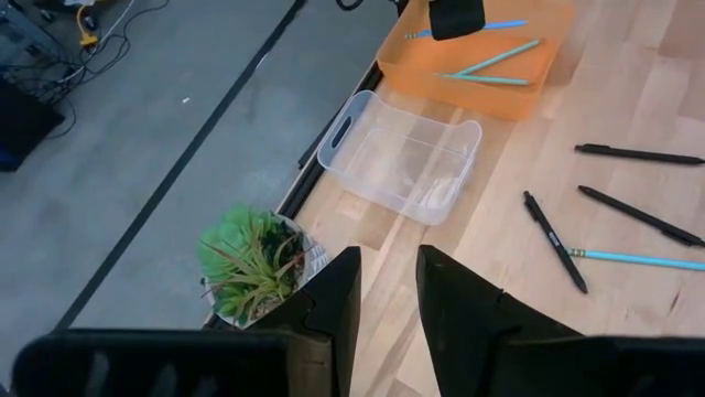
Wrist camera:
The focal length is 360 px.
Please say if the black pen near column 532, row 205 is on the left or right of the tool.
right
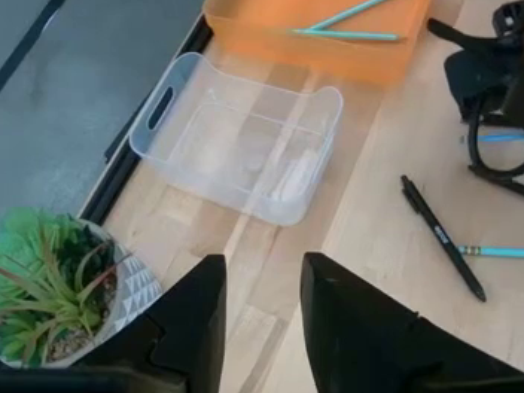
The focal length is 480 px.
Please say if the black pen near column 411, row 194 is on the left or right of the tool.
right
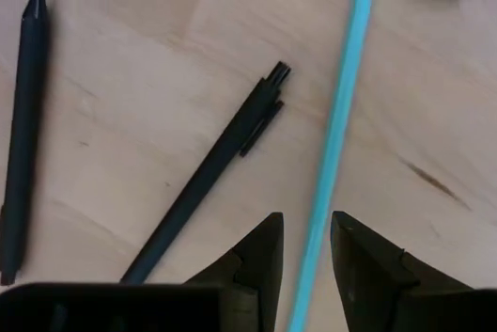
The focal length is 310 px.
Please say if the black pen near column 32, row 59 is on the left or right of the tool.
left
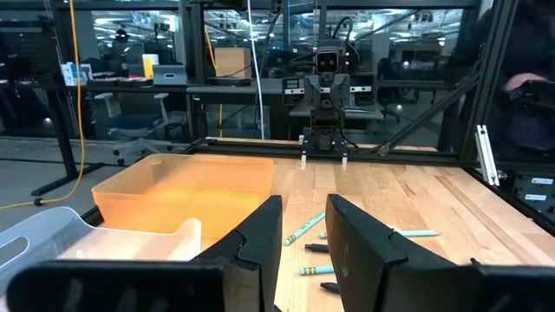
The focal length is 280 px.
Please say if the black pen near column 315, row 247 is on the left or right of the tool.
right
